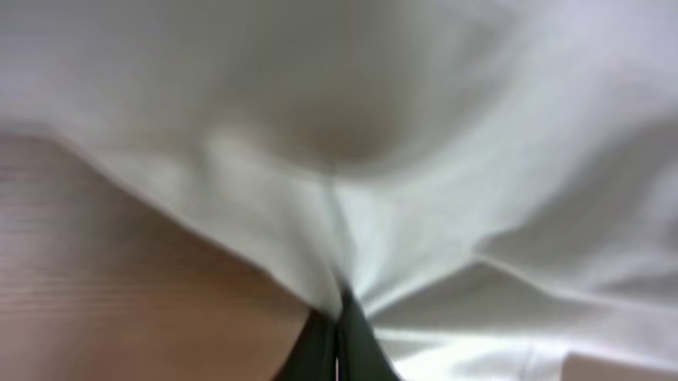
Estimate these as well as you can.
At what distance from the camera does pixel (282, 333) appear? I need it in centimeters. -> The camera is 10.0 cm from pixel (282, 333).
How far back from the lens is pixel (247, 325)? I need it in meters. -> 0.096 m from the camera.
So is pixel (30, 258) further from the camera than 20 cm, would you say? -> No
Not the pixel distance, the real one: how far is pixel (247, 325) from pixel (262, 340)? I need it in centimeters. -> roughly 0.8 cm
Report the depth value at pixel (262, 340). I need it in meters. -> Looks like 0.100 m.
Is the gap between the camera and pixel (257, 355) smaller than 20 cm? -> Yes
